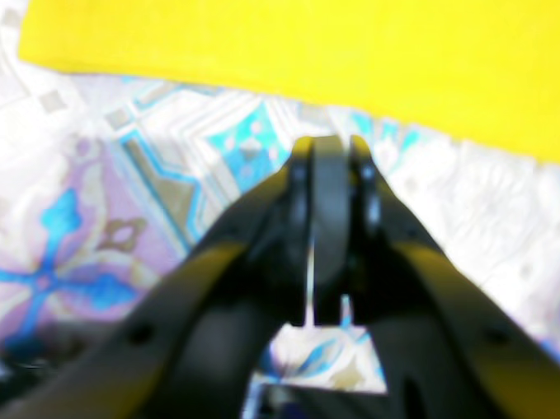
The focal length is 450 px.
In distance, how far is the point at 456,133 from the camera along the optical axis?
0.205 metres

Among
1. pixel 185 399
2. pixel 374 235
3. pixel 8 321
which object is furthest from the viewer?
pixel 8 321

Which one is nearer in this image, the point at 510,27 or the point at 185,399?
the point at 185,399

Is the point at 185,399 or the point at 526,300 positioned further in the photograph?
the point at 526,300

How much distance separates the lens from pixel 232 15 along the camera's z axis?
18.7 centimetres

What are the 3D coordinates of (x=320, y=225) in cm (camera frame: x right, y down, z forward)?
(0.9, 0.3, 9.3)

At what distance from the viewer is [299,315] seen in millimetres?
102

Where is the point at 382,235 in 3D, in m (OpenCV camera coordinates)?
(0.021, 0.005, 0.089)

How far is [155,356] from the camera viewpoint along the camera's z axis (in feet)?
0.209

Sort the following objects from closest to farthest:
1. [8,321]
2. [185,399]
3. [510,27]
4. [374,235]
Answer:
[185,399] → [374,235] → [8,321] → [510,27]

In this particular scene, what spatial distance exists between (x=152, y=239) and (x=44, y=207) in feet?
0.123

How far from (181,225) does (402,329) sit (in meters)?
0.110

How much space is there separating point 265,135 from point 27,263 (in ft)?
0.315

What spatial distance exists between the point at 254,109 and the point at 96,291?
0.090m

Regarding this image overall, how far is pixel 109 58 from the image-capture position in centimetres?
17.4

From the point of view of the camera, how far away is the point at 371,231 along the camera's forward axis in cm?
9.3

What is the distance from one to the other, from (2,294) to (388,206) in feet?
0.450

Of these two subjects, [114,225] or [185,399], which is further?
[114,225]

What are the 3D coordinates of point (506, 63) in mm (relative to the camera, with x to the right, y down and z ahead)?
(116, -75, 215)

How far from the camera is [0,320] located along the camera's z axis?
0.530 feet

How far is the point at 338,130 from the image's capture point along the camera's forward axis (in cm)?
19.3

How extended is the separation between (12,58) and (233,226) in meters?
0.132

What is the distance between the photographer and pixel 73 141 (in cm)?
17.1
